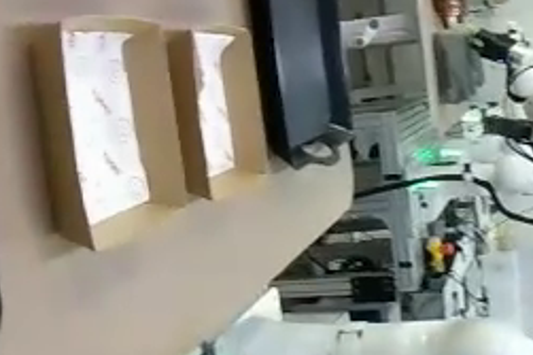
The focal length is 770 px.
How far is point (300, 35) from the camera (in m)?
0.959
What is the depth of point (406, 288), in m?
2.602
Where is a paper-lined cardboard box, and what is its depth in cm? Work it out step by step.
Location: (100, 69)
Opposite edges: (95, 18), (126, 241)
Apparent size = √((126 − 95)² + (241 − 18)²) = 225 px
Real size ≈ 15.6 cm
Depth = focal length × real size / apparent size = 770 × 15.6 / 225 = 53.4 cm
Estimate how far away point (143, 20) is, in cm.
55.0
